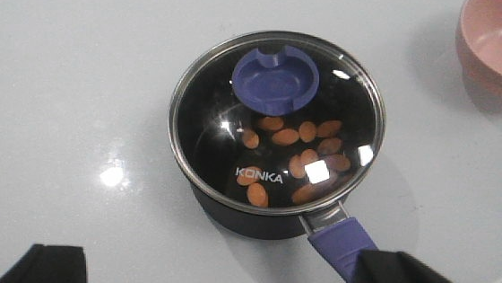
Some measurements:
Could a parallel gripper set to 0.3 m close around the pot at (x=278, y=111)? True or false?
True
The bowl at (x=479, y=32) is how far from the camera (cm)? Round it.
Approx. 46 cm
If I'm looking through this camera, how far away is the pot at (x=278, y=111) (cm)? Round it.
Approx. 31 cm
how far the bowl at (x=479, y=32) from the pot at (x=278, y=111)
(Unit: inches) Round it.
Approx. 12 in
